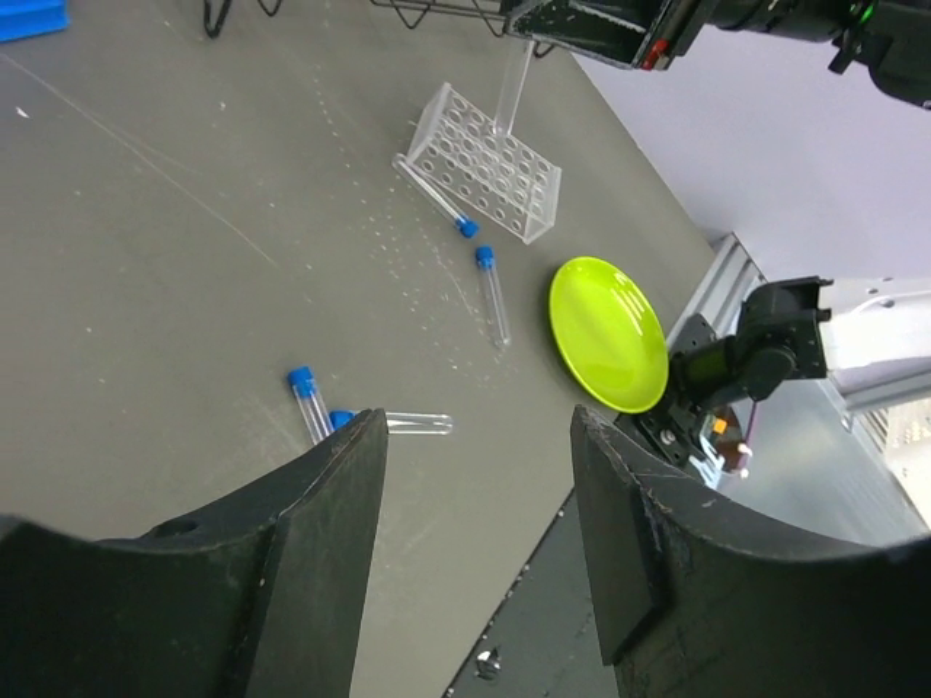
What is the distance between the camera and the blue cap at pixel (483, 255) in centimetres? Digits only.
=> 46.6
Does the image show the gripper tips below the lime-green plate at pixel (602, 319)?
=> Yes.
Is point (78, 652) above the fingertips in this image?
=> No.
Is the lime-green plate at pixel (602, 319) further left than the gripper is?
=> No.
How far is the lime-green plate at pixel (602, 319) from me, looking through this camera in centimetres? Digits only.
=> 53.7
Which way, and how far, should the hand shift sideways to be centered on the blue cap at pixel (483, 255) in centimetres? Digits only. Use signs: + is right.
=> +0.5
